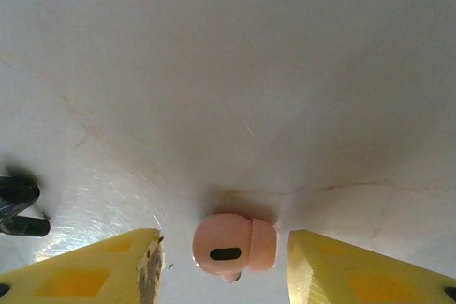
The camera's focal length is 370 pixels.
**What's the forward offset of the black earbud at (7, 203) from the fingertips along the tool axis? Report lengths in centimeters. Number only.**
1.3

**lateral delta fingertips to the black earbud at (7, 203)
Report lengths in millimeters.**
left 62

